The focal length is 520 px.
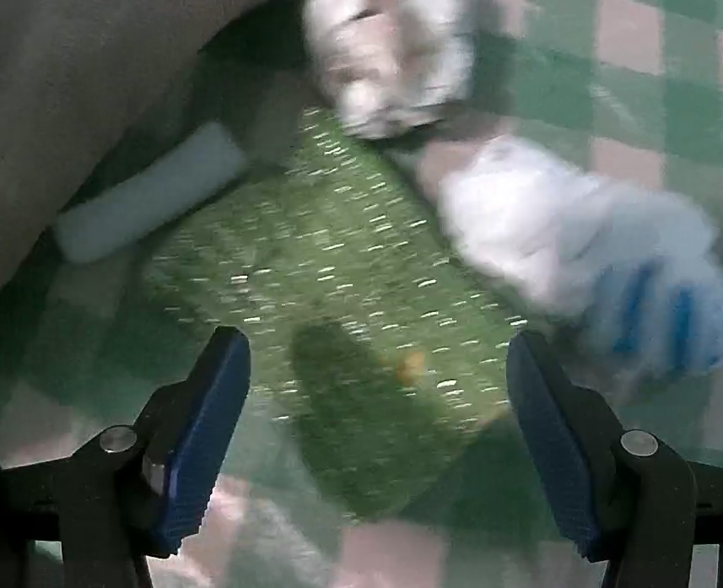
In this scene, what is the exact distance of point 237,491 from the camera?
0.149m

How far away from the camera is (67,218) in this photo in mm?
159

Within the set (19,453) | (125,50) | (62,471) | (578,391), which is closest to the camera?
(62,471)

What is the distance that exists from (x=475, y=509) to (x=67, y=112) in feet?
0.538

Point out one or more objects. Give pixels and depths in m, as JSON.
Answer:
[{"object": "fleece", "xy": [101, 0], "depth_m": 0.109}]

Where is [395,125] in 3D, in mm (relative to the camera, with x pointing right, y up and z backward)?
(10, 51, -151)

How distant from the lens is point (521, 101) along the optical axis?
0.172 meters

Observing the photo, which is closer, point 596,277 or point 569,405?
point 569,405

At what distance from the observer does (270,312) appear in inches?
6.29

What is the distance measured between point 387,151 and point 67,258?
4.76 inches

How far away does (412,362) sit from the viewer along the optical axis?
0.506ft

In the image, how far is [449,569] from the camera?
144 millimetres

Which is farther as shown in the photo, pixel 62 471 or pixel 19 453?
pixel 19 453

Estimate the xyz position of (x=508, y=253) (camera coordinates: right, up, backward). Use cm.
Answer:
(4.0, 1.0, -13.7)

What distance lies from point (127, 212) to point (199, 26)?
0.066m

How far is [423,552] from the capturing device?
0.477ft

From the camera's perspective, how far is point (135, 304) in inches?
6.48

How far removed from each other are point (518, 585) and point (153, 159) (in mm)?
190
